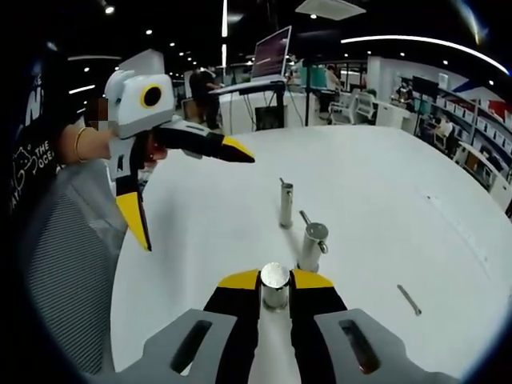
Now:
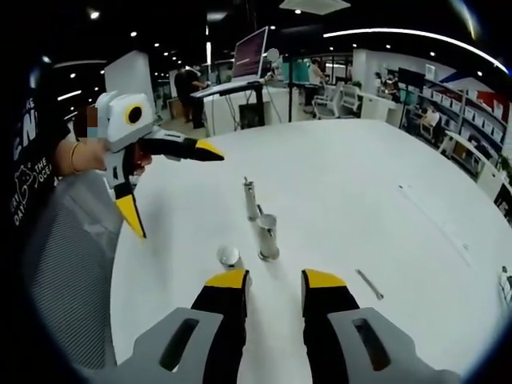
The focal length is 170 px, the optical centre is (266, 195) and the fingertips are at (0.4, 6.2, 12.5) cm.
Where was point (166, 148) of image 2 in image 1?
[185, 141]
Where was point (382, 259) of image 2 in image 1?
[419, 273]
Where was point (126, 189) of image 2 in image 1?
[131, 184]
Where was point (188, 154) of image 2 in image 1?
[212, 151]
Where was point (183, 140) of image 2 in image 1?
[207, 134]
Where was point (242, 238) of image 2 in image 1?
[270, 246]
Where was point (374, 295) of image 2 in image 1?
[413, 310]
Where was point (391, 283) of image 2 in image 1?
[428, 297]
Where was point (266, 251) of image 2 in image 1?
[305, 265]
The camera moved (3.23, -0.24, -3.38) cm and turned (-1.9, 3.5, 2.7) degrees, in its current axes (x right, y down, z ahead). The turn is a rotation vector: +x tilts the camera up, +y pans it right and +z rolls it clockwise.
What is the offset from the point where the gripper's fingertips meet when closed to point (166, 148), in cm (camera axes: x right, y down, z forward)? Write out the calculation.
In image 1: (185, 141)
Lens distortion: too large to triangulate
Depth by eye ≈ 21.1 cm
Right of the camera ≈ -14.9 cm
Down from the camera ≈ -6.9 cm
Offset = (right, down, depth) − fingertips = (-14.9, -6.9, 21.1) − (0.4, 6.2, 12.5) = (-15.3, -13.1, 8.6) cm
Between the fingers? no
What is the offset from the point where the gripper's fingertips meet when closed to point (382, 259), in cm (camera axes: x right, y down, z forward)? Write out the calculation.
In image 1: (419, 273)
Lens distortion: too large to triangulate
Depth by eye ≈ 18.1 cm
Right of the camera ≈ 15.9 cm
Down from the camera ≈ 8.8 cm
Offset = (right, down, depth) − fingertips = (15.9, 8.8, 18.1) − (0.4, 6.2, 12.5) = (15.5, 2.6, 5.6) cm
Between the fingers? no
